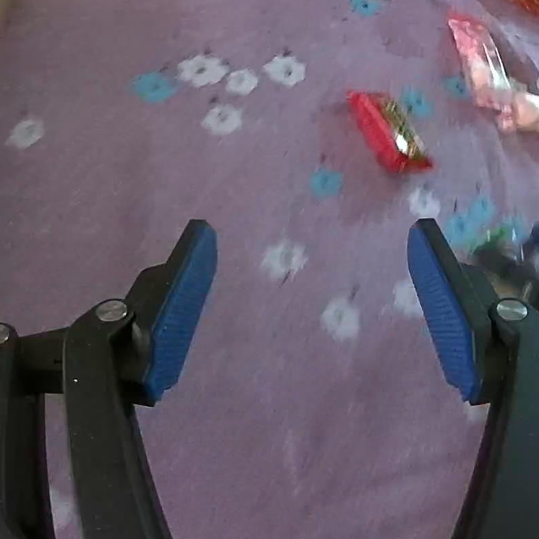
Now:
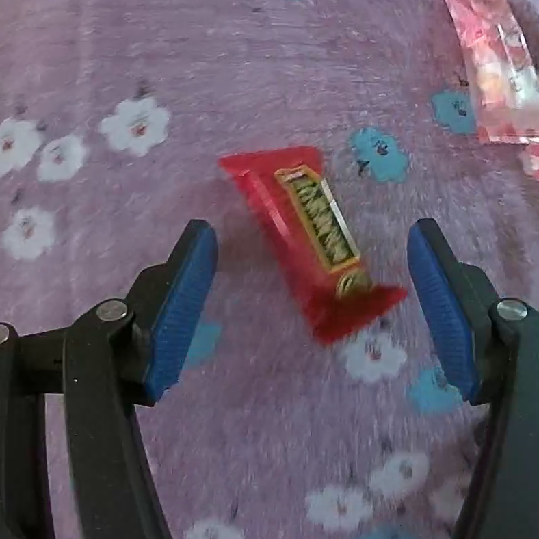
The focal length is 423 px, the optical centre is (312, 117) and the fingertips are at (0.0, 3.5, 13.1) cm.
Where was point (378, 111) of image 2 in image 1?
[415, 82]
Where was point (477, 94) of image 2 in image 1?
[469, 80]
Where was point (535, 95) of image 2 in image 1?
[504, 83]
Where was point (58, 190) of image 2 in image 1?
[242, 98]
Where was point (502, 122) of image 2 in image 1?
[485, 96]
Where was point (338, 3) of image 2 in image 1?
[390, 22]
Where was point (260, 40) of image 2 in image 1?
[349, 35]
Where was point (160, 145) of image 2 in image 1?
[300, 82]
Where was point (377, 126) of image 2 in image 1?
[415, 89]
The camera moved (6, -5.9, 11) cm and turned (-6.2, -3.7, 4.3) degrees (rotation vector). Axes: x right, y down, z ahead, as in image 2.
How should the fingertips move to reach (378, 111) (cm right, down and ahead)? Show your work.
Same point in image 1: (415, 82)
Lens distortion: small
Without the rotation = (415, 82) rotated by (6.2, 3.7, -4.3) degrees = (442, 25)
Disparity in y = 25 - 111 = -86 px
Pixels from centre = 25 - 117 = -92 px
Depth = (focal length * move down - pixels from centre * move ahead) / disparity = (423 * (-5.9) - (-92) * 11) / (-86) = (-2495.7 - (-1012)) / (-86) = -1483.7 / (-86) = 17.3 cm
Right of the camera = (x - centre x) * depth / focal length = (378 - 312) * 17.3 / 423 = 2.7 cm
Down from the camera = (y - centre y) * depth / focal length = (111 - 117) * 17.3 / 423 = -0.2 cm
Offset = (right, down, depth) - fingertips = (2.7, -0.2, 17.3) - (0.0, 3.5, 13.1) = (2.7, -3.7, 4.2) cm
Would the fingertips close on that exact spot? no
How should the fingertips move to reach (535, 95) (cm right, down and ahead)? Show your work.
Same point in image 1: (504, 83)
Lens distortion: too large to triangulate
Depth ≈ 17.3 cm
Right of the camera ≈ 10.1 cm
Down from the camera ≈ -1.0 cm
Offset = (right, down, depth) - fingertips = (10.1, -1.0, 17.3) - (0.0, 3.5, 13.1) = (10.1, -4.5, 4.2) cm
Would the fingertips close on that exact spot? no
